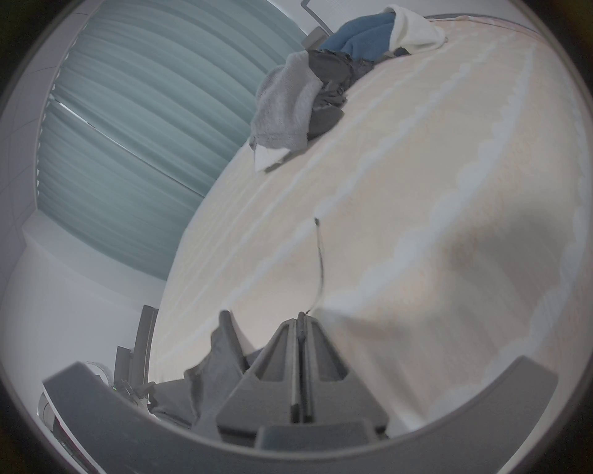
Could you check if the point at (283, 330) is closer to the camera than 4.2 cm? no
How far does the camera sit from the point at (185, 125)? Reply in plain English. Roughly 92.0 cm.
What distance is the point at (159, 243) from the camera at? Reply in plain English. Looks like 151.2 cm.
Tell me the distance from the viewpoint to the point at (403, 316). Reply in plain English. Maybe 6.7 cm.
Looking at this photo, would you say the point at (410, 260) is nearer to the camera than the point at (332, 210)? yes
